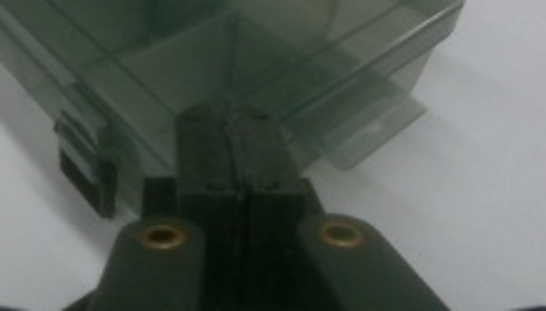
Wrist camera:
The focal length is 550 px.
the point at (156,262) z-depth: 7 centimeters
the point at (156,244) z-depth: 7 centimeters
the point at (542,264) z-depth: 20 centimeters
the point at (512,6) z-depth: 30 centimeters
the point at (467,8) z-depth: 29 centimeters
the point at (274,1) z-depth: 20 centimeters
